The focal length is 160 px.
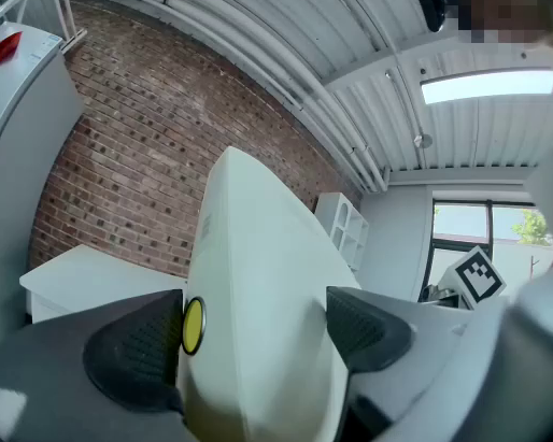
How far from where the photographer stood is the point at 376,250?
215.3cm

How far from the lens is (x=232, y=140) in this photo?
1.17 metres

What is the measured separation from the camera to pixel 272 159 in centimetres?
143.4

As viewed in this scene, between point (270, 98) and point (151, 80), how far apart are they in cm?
107.7

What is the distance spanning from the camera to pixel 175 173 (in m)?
0.94

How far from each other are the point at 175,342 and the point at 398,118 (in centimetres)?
241.3

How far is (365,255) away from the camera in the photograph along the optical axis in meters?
2.22

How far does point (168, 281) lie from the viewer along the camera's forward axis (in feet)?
2.81

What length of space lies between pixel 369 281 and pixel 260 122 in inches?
92.37

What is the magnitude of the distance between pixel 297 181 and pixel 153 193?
1.30 metres

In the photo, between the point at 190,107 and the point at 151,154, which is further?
the point at 190,107

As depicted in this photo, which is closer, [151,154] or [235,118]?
[151,154]

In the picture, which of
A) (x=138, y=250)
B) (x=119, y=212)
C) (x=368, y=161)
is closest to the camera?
(x=119, y=212)

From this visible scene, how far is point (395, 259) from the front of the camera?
193.6 cm

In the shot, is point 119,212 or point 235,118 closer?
point 119,212

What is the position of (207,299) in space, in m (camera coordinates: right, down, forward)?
(-0.034, 0.040, 0.073)

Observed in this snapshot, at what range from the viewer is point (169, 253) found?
0.95 m

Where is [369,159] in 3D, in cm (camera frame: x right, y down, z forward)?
(115.9, -74.4, 180.1)

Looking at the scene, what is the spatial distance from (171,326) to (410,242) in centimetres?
262.6

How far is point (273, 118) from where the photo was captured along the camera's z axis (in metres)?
1.41

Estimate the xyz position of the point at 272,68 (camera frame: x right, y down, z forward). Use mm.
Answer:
(-7, -1281, 1048)

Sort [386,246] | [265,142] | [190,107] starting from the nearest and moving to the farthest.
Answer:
[190,107], [265,142], [386,246]

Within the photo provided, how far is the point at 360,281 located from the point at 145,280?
2.42 meters
